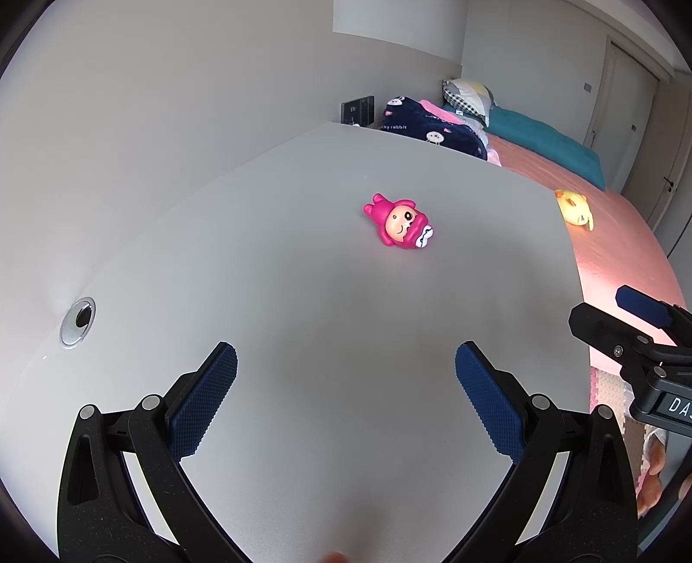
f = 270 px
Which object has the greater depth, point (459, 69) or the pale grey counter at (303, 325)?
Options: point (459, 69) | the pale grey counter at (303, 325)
point (459, 69)
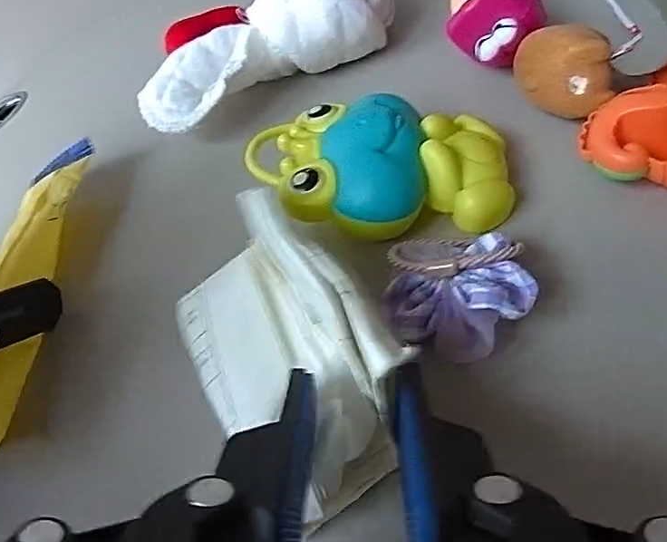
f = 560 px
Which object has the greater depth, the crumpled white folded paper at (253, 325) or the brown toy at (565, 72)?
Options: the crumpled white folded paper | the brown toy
the brown toy
